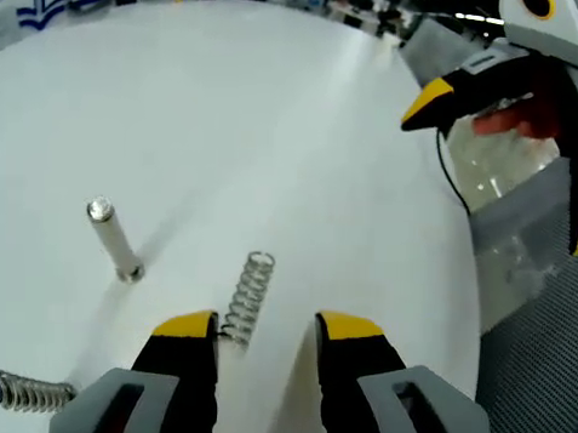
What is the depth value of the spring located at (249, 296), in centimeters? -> 13.0 cm
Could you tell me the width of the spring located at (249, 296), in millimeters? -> 17 mm
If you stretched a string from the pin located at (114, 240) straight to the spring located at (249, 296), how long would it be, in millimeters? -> 74 mm
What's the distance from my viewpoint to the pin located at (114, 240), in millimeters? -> 94 mm
